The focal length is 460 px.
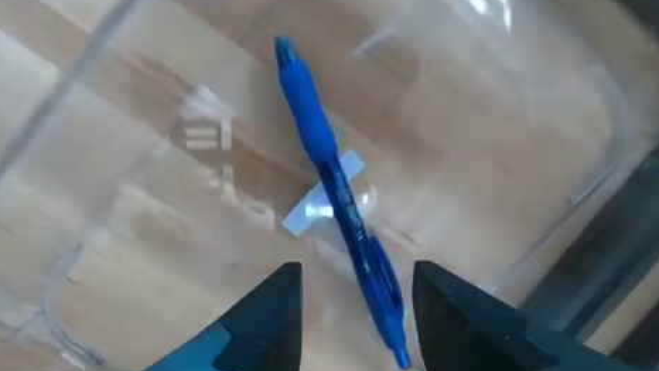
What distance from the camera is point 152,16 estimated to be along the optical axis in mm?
163

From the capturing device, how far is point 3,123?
16.5 centimetres

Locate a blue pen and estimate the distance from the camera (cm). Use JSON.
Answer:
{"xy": [340, 201], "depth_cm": 17.5}

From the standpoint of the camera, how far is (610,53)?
0.18 m

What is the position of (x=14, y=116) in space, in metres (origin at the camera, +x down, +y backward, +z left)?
(-0.025, -0.165, 0.116)

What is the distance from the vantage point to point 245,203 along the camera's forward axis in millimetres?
181

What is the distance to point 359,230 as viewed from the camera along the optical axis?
0.584ft

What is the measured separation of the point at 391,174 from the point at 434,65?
0.04 m

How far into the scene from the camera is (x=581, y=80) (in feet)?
0.61

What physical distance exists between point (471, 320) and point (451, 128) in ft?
0.40

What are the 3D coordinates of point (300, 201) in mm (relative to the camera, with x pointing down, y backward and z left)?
(7, -183, 12)

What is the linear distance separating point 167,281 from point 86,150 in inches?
2.36

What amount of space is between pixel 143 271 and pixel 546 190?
171 millimetres

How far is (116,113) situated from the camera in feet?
0.55

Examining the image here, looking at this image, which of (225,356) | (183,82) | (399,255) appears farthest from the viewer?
(399,255)

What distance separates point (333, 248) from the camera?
0.19 m

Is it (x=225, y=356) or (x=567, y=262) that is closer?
(x=225, y=356)

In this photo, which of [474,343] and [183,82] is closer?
[474,343]
